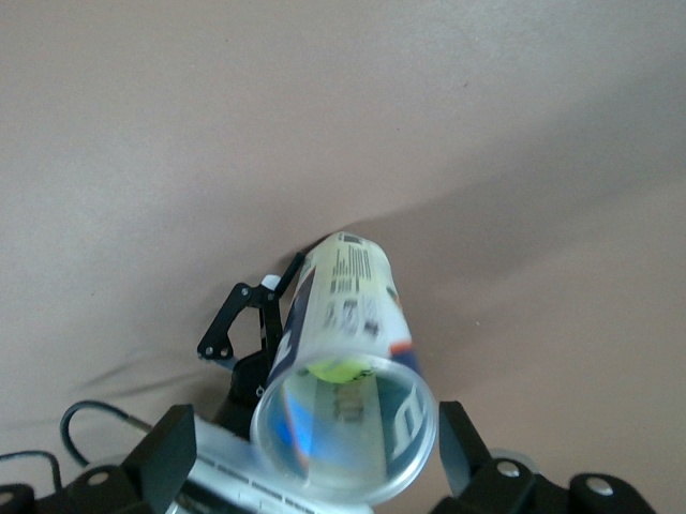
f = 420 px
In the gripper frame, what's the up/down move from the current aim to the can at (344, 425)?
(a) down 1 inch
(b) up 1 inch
(a)

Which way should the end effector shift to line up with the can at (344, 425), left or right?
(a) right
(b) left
(a)

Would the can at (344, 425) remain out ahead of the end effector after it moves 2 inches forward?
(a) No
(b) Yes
(a)

